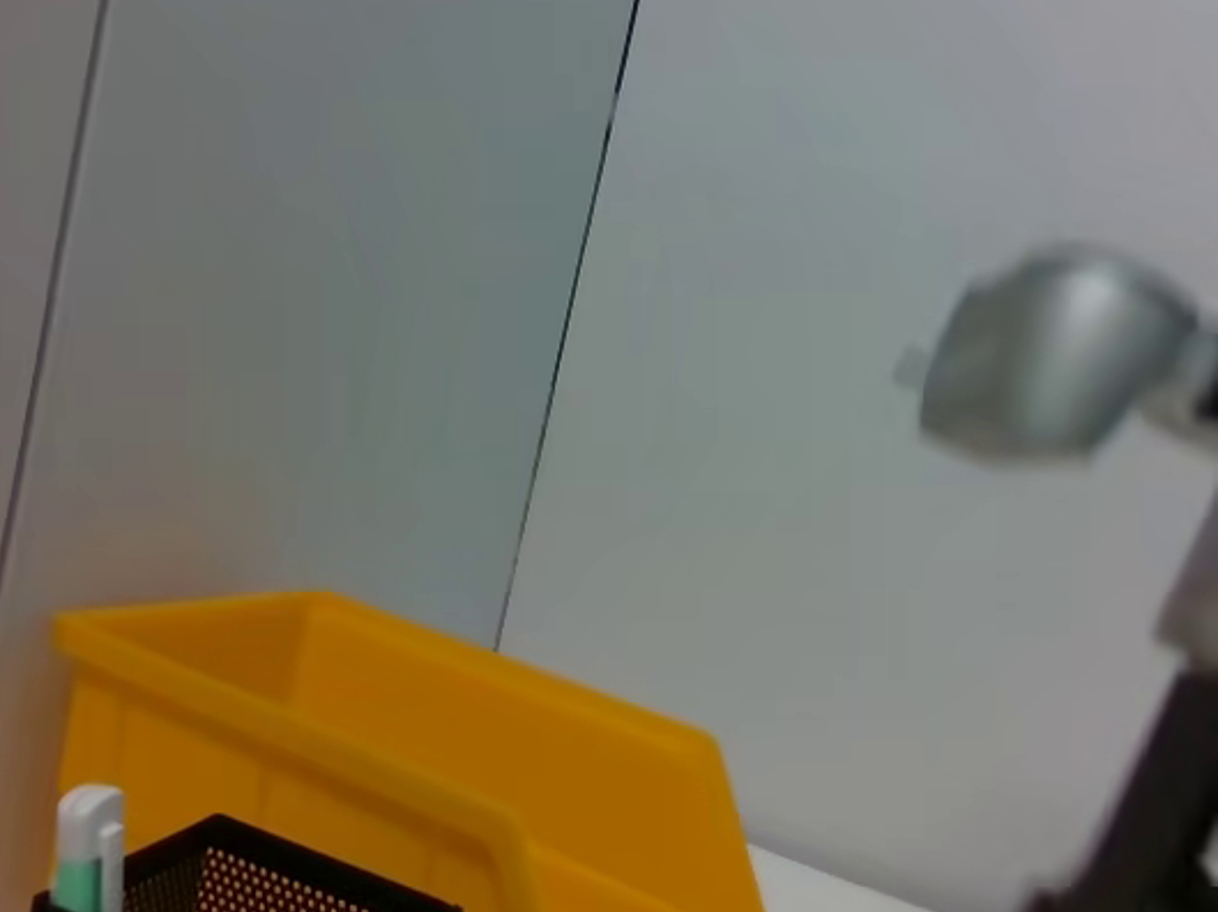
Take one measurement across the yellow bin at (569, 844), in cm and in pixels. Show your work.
Physical span: about 24.1 cm
Edges: (77, 666), (758, 901)
Apparent span = sqrt((758 - 77)^2 + (901 - 666)^2) = 720 px
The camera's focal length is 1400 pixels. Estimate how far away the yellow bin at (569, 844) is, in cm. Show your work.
Distance = focal length * physical span / apparent span = 1400 * 24.1 / 720 = 46.9 cm
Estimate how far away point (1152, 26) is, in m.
0.684
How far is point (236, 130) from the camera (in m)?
0.507
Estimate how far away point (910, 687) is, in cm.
73.4
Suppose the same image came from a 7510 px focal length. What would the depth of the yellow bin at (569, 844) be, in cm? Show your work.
Distance = focal length * physical span / apparent span = 7510 * 24.1 / 720 = 251.4 cm
